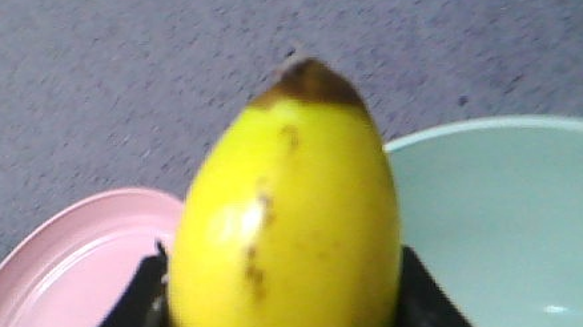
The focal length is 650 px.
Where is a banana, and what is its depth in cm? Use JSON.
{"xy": [285, 267], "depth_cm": 7.9}
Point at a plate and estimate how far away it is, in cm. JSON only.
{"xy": [24, 326], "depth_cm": 40.5}
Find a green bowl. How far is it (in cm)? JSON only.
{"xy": [535, 217], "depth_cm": 23.5}
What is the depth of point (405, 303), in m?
0.088
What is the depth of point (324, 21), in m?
0.441
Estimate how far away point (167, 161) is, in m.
0.437
